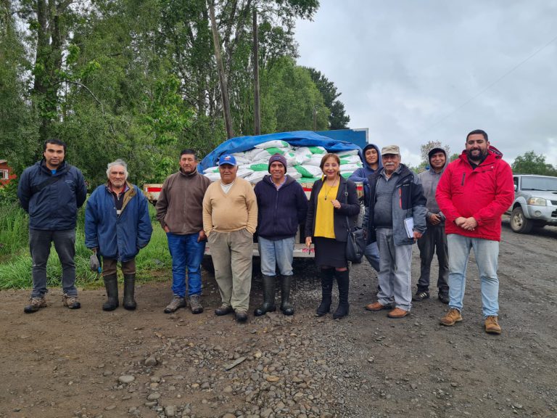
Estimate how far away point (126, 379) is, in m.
2.957
